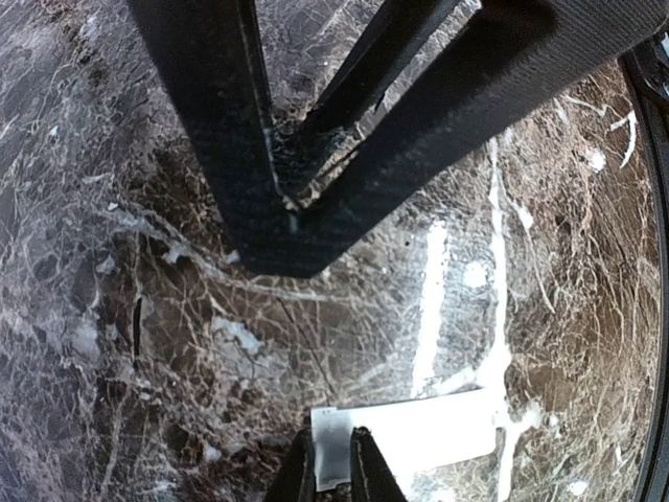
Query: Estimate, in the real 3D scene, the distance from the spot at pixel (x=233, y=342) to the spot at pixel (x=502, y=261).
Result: They're about 9.3 cm apart.
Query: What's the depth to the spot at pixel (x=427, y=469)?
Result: It's about 9.8 cm away.
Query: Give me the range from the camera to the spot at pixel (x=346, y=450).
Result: It's 9.7 cm away.
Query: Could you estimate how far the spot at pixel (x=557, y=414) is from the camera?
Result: The depth is 10.8 cm.
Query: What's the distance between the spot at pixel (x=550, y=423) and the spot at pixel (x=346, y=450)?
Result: approx 8.0 cm
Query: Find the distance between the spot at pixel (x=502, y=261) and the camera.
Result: I'd estimate 11.6 cm.
